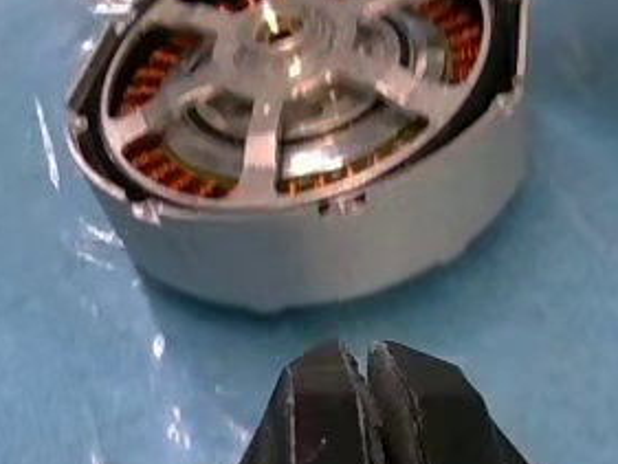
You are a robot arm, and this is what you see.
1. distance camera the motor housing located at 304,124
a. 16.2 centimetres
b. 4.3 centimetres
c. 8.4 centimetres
a
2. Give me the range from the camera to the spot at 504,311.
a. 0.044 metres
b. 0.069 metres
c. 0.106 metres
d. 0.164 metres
d
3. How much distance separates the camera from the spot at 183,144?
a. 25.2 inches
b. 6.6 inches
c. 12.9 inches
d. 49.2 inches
b
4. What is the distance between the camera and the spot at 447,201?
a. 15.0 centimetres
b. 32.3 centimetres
a
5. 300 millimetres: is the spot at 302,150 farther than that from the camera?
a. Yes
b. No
b
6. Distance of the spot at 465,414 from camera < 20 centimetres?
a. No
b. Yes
b
